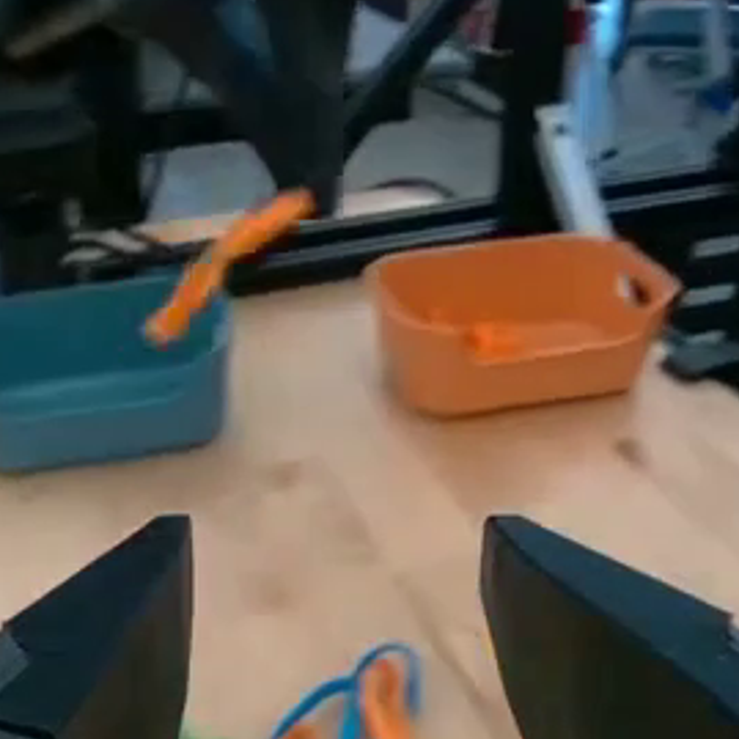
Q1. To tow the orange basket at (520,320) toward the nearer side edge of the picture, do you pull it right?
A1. yes

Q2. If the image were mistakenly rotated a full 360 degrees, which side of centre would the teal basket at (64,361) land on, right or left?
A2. left

